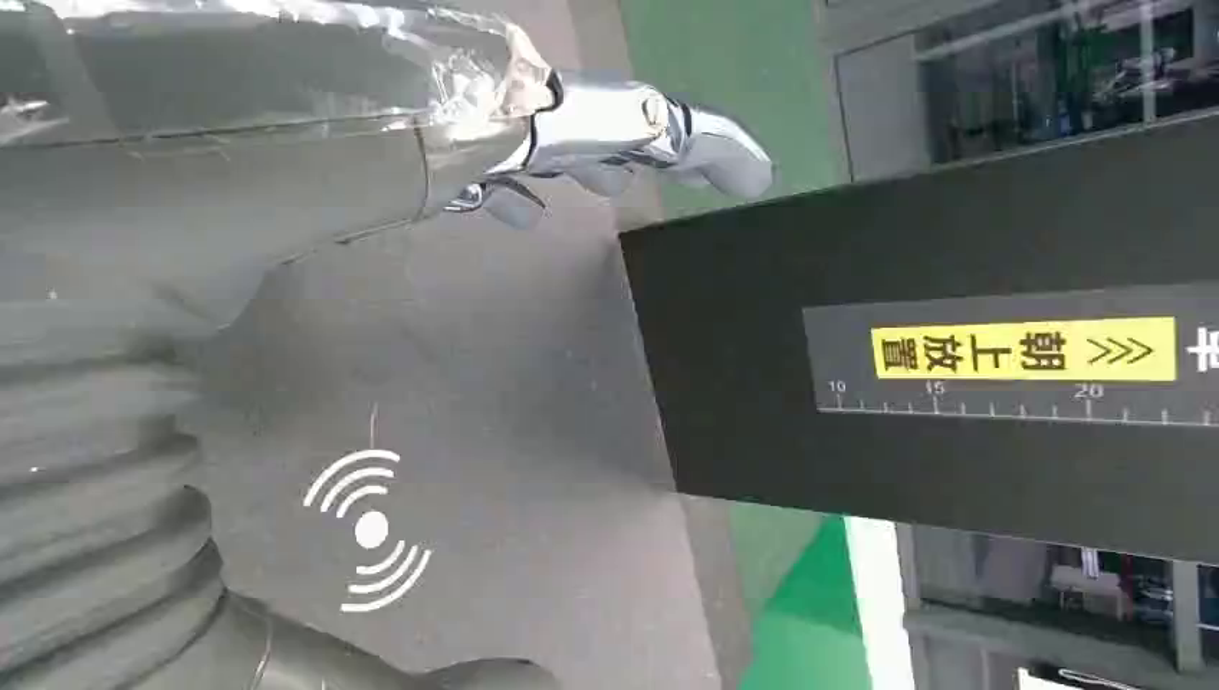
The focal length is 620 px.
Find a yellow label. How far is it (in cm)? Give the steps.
Position in the image: (1106, 348)
Edges: (1024, 322), (1024, 378)
Size in pixels = 378 - 322 = 56 px
True size: about 2.0 cm
Depth = focal length * true size / size in pixels = 620 * 2.0 / 56 = 22.1 cm
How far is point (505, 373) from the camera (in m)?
0.254
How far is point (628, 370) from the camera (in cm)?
31.5
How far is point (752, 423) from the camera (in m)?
0.294
